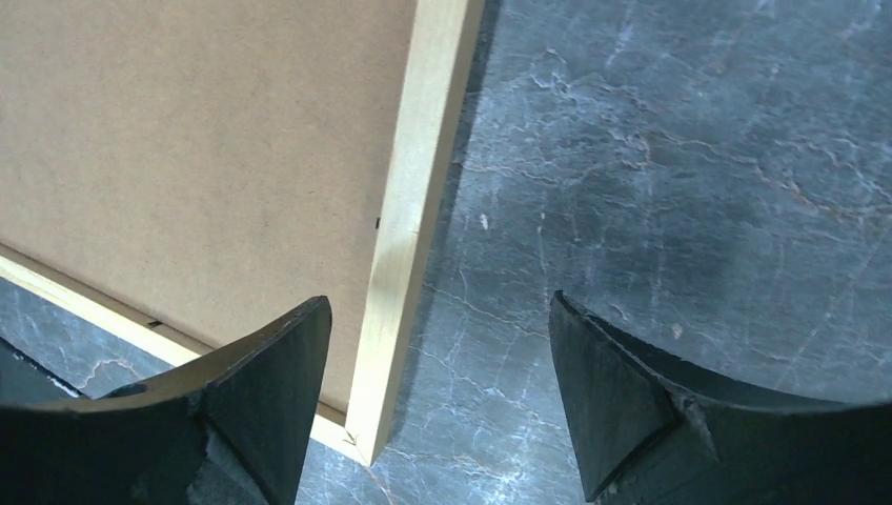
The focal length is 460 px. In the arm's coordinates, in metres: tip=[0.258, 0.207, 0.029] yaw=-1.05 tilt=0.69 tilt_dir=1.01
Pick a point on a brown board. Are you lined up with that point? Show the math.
Brown board: at (199, 113)
Spot straight below the gripper: (461, 282)
Gap right in the picture ≈ -0.108 m
Gap up in the picture ≈ 0.061 m
Picture right, in the arm's axes = (cos(yaw), sin(yaw)) = (cos(-1.05), sin(-1.05)) = (0.498, -0.867)
Picture up, in the arm's axes = (-sin(yaw), cos(yaw)) = (0.867, 0.498)
Move = gap right · picture right + gap up · picture up = -0.108 · (0.498, -0.867) + 0.061 · (0.867, 0.498) = (-0.001, 0.124) m
Target = tip + move = (0.258, 0.207) + (-0.001, 0.124) = (0.257, 0.331) m
Length of the move = √((-0.001)² + 0.124²) = 0.124 m
Lined up (within 0.02 m)? 0.124 ≥ 0.02, so no
